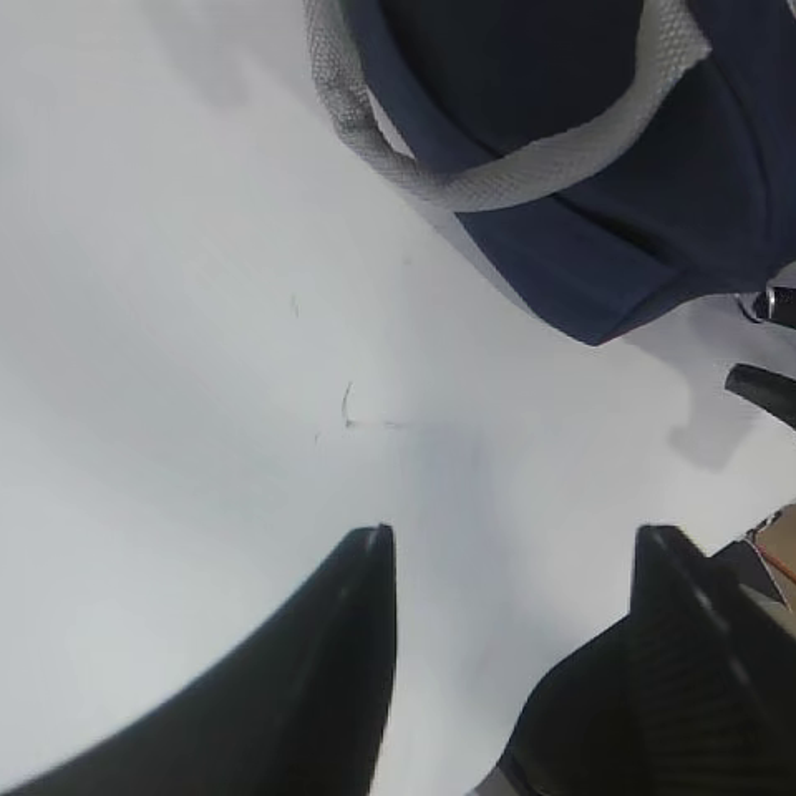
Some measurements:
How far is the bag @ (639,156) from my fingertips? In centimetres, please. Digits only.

13.5

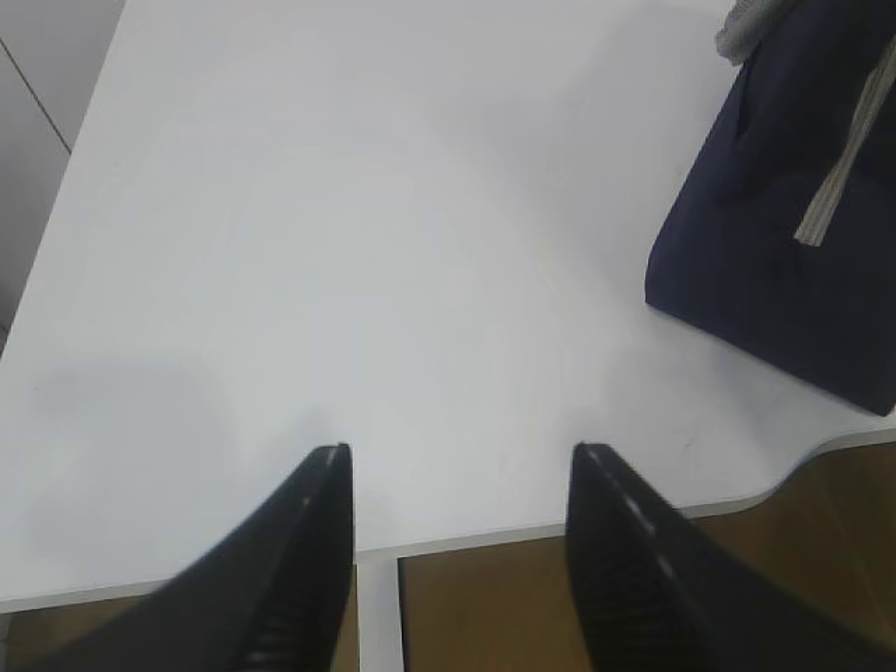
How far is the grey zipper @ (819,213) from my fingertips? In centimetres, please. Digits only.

25.5

